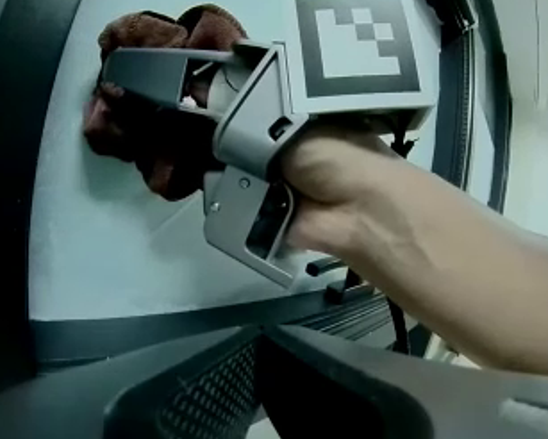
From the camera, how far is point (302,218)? 14.5 centimetres
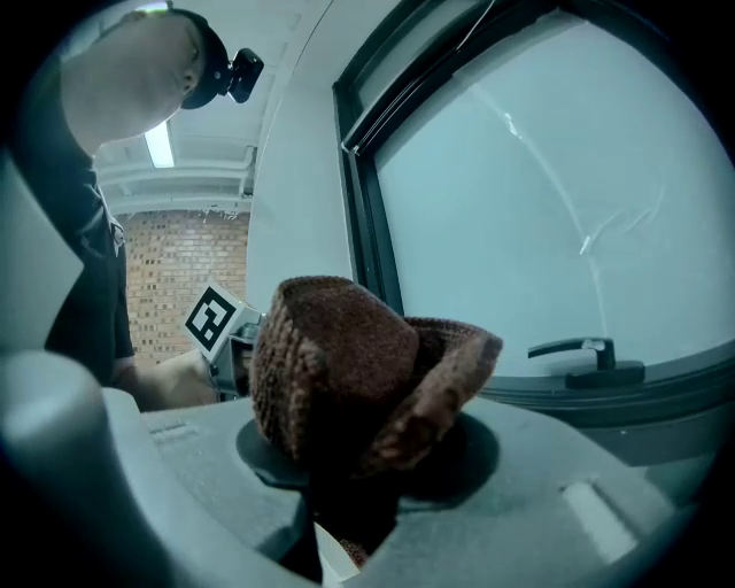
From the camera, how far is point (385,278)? 46.3 centimetres
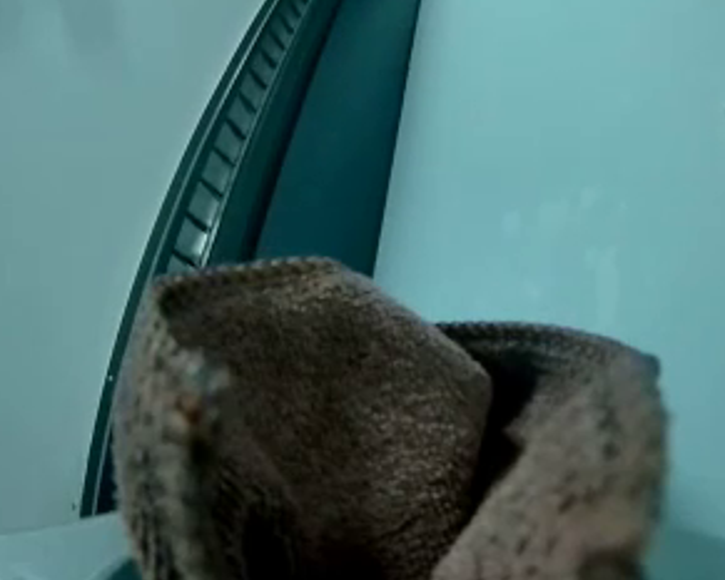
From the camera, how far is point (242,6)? 26.1 centimetres
